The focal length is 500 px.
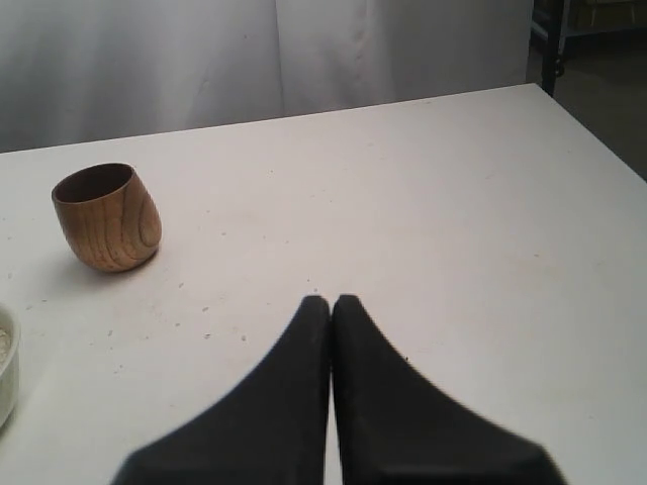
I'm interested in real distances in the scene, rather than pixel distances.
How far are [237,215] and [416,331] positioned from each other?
233 mm

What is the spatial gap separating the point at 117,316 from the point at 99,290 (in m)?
0.04

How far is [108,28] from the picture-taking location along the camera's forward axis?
840 mm

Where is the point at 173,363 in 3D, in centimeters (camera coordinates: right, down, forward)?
(-10.6, 10.1, 35.6)

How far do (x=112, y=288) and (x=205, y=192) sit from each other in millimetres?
159

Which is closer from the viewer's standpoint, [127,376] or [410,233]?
[127,376]

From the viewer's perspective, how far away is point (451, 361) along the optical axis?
330 millimetres

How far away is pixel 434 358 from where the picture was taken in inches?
13.15

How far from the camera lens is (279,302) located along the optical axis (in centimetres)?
39.5

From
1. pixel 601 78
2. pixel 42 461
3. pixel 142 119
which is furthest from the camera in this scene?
pixel 601 78

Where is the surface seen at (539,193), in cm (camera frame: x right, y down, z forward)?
(20.7, -2.7, 48.0)

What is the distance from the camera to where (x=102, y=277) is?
448 mm

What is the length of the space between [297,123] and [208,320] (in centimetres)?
37.1

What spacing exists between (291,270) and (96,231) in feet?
0.54

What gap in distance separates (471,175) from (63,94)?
73.1 cm

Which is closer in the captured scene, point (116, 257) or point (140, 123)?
point (116, 257)

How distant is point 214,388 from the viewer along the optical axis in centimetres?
33.4

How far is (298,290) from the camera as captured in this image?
0.40 metres

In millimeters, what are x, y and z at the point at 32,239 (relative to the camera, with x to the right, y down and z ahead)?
(-296, 19, 513)

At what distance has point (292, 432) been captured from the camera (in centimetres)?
6.5

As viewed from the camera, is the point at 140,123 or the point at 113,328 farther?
the point at 140,123

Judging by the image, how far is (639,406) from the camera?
0.29 metres

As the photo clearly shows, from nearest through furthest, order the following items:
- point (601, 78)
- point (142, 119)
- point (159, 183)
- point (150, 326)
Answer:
point (150, 326), point (159, 183), point (142, 119), point (601, 78)
